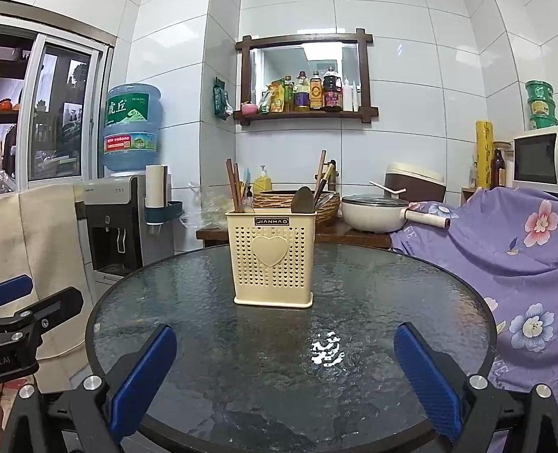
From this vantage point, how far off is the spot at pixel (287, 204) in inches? Looks like 41.7 in.
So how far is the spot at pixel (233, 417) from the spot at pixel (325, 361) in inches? approx 5.2 in
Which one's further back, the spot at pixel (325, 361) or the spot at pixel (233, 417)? the spot at pixel (325, 361)
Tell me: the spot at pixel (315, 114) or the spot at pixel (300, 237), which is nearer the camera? That's the spot at pixel (300, 237).
